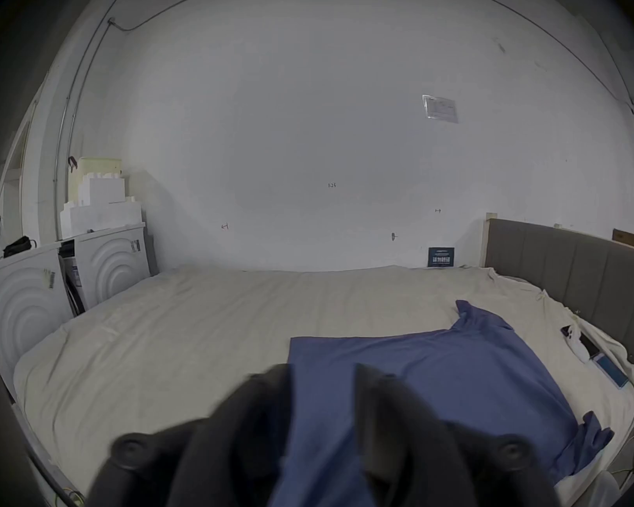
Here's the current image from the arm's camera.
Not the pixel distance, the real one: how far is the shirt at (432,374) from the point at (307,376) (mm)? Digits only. 263
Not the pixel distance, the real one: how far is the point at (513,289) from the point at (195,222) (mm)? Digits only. 1743
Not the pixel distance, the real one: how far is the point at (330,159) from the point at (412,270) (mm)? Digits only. 741
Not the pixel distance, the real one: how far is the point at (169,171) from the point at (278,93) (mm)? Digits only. 860
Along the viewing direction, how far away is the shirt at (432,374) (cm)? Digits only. 37.2
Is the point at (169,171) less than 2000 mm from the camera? Yep
